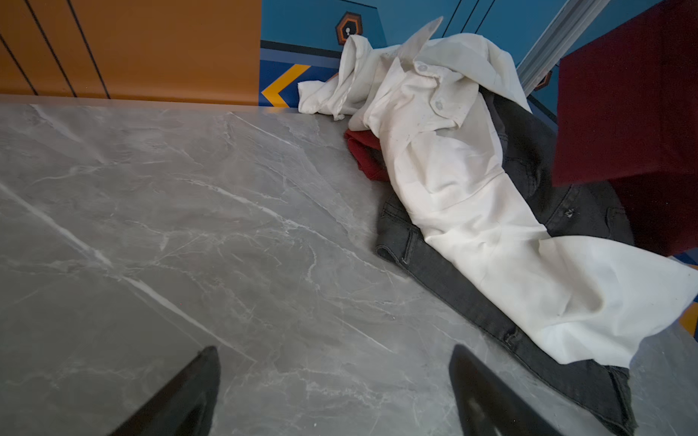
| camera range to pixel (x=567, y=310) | 27.7 centimeters |
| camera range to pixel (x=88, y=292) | 19.6 centimeters |
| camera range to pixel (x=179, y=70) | 34.7 centimeters |
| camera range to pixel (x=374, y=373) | 23.3 centimeters |
